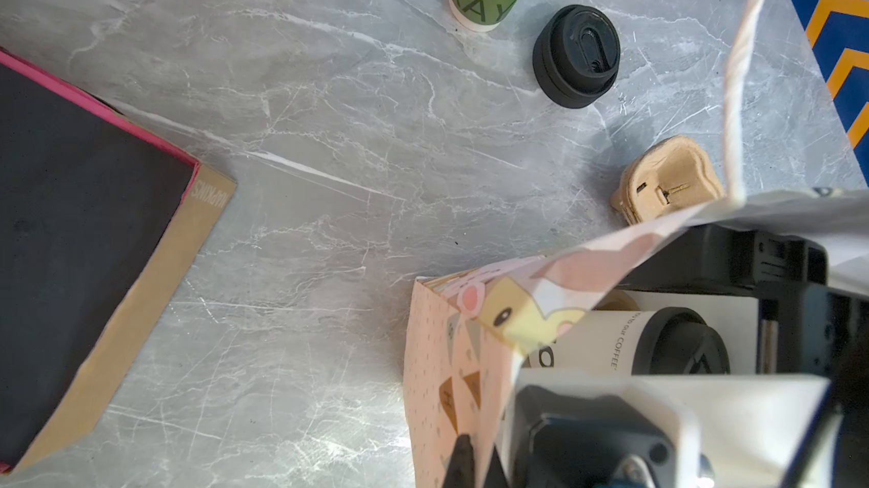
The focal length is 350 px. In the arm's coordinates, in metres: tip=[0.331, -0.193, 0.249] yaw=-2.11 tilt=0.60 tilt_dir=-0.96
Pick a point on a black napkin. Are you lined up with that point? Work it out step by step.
Black napkin: pixel (76, 221)
Going straight down, the gripper lands at: (409, 334)
Gap right in the picture ~ -0.221 m
Gap up in the picture ~ 0.082 m
Picture right, in the arm's axes = (cos(yaw), sin(yaw)) = (cos(-2.11), sin(-2.11)) = (-0.513, -0.858)
Picture up, in the arm's axes = (-sin(yaw), cos(yaw)) = (0.858, -0.513)
Move = gap right * picture right + gap up * picture up = -0.221 * (-0.513, -0.858) + 0.082 * (0.858, -0.513) = (0.184, 0.148) m
New position = tip + move = (0.331, -0.193) + (0.184, 0.148) = (0.515, -0.045) m
Distance to move = sqrt(0.184**2 + 0.148**2) = 0.236 m
Lined up (within 0.02 m)? 0.236 >= 0.02, so no
